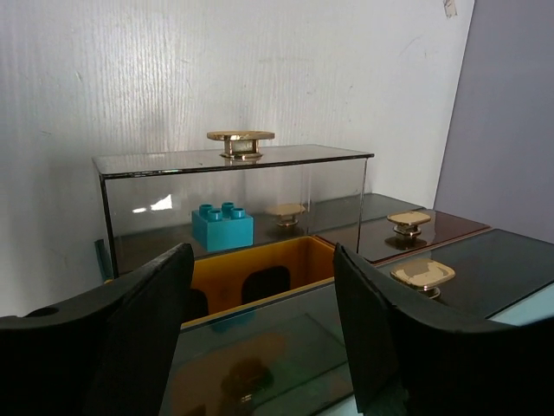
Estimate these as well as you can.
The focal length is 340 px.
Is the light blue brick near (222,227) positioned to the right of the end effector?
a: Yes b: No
b
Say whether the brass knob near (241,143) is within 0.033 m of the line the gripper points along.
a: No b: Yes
b
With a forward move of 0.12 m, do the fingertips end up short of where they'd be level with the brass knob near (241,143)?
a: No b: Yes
a
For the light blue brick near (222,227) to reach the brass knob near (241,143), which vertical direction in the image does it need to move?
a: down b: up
b
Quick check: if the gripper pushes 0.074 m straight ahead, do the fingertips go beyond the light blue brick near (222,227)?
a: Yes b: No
a
